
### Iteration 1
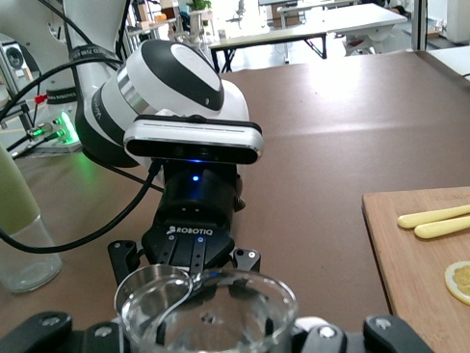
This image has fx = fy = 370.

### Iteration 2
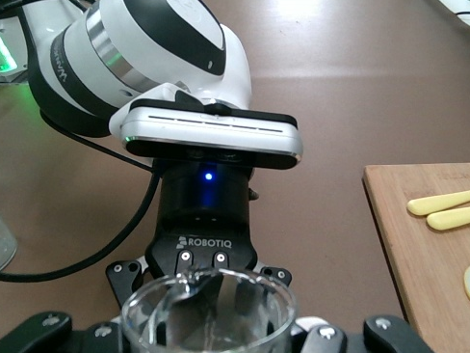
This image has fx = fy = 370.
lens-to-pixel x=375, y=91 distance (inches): 25.2
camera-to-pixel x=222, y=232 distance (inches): 9.4
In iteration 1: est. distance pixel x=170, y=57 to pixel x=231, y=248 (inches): 8.2
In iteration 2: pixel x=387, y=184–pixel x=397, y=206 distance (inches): 1.5
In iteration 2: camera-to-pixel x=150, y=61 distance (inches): 10.5
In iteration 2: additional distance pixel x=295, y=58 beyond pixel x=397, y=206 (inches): 14.1
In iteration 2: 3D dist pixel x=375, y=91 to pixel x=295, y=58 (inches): 7.9
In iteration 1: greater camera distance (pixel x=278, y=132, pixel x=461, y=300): pixel x=278, y=132
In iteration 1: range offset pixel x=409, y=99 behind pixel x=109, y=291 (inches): 16.6
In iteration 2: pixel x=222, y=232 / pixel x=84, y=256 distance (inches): 9.7
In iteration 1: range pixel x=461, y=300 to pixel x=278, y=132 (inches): 21.6
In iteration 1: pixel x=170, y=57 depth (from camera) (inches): 15.4
